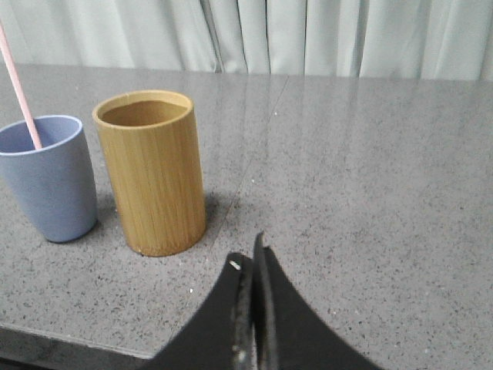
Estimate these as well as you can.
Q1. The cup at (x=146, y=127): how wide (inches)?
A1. Approximately 3.0 inches.

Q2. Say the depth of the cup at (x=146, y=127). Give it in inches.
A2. Approximately 11.3 inches.

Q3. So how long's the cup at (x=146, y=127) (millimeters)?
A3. Approximately 151 millimeters.

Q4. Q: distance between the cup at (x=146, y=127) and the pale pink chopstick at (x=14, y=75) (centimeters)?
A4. Approximately 16.4 centimeters.

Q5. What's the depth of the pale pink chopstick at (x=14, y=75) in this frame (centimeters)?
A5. Approximately 35.3 centimeters.

